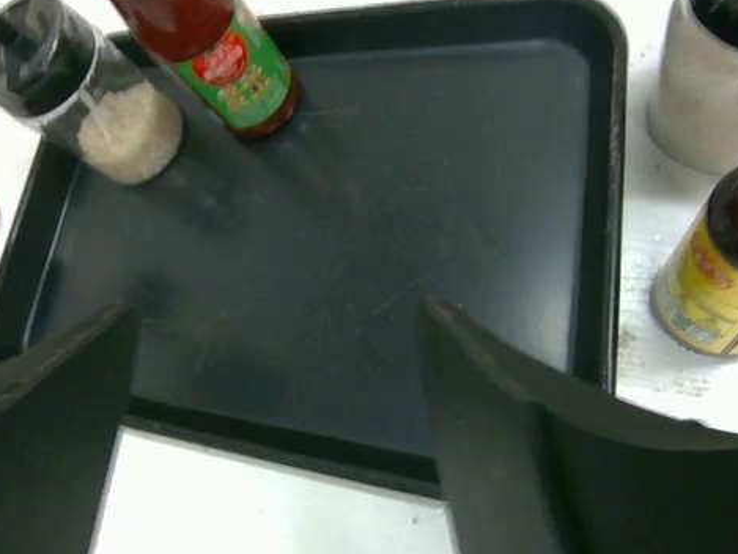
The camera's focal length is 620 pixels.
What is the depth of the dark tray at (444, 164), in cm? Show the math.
Real size ≈ 23.9 cm
Edges: (292, 465), (308, 15)
Size in the image = sqrt((308 - 292)^2 + (465 - 15)^2) = 450 px
Distance from the camera = focal length * real size / size in the image = 620 * 23.9 / 450 = 32.9 cm
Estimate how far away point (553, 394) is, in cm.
8.6
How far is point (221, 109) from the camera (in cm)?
33.5
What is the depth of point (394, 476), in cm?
25.7
